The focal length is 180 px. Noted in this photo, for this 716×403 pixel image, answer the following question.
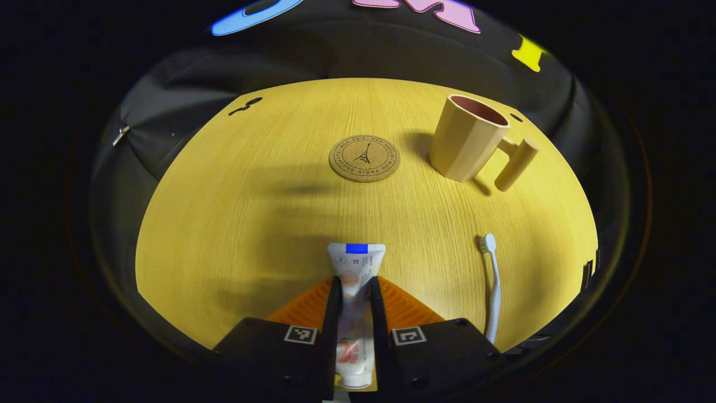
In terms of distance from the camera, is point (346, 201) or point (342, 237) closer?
point (342, 237)

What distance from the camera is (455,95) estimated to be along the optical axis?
0.15 meters

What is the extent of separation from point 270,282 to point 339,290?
7.4cm

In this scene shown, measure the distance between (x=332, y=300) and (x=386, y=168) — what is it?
0.17 m

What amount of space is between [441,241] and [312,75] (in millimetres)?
577

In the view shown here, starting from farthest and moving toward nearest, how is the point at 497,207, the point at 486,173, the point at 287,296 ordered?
1. the point at 486,173
2. the point at 497,207
3. the point at 287,296

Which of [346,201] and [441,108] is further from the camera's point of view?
[441,108]

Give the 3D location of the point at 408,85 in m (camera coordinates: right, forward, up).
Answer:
(0.136, 0.369, 0.371)

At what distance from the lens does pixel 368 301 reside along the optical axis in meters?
0.12

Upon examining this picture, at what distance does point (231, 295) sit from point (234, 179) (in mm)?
171

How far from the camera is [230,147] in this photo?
0.807 feet

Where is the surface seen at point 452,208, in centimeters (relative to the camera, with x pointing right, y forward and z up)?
(10.6, 18.0, -0.3)

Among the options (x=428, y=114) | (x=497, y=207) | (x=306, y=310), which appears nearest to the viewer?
(x=306, y=310)

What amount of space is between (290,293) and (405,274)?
0.11 metres

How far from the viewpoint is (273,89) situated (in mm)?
383

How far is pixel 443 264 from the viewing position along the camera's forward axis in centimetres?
14.9

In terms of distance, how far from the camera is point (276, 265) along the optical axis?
15.0 cm

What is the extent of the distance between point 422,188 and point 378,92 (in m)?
0.31

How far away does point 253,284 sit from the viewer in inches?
5.47

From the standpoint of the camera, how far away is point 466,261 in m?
0.15

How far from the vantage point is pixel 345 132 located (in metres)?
0.25

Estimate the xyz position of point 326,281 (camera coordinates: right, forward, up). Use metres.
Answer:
(-0.024, 0.128, -0.067)

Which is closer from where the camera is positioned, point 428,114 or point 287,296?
point 287,296
